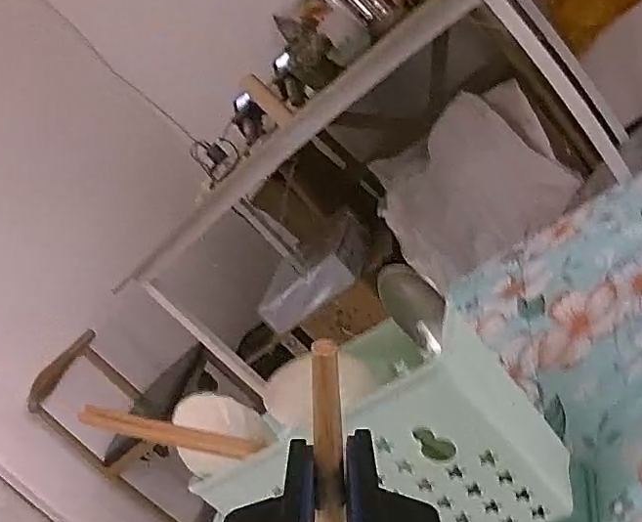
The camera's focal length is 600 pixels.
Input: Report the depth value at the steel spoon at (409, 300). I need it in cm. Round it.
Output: Around 28 cm.
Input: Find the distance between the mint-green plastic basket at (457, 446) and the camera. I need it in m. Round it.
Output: Around 0.26 m.
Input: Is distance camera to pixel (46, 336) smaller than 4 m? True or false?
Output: True.
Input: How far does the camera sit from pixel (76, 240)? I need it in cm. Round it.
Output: Around 220 cm.
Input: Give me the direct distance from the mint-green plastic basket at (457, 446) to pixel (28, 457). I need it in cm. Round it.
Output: Around 185 cm.
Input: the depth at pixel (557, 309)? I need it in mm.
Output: Around 422 mm.
